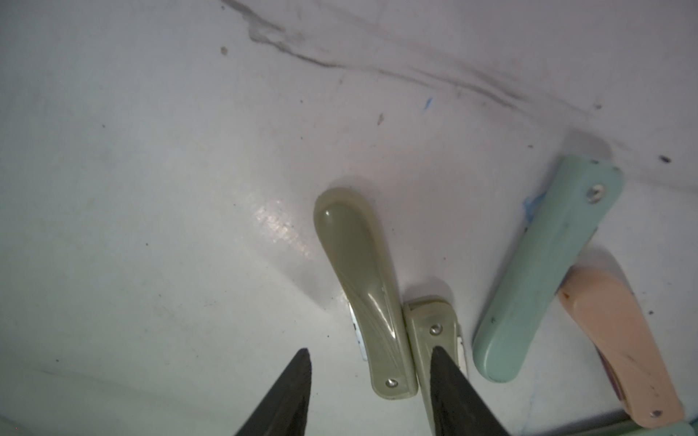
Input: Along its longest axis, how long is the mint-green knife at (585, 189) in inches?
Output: 3.7 in.
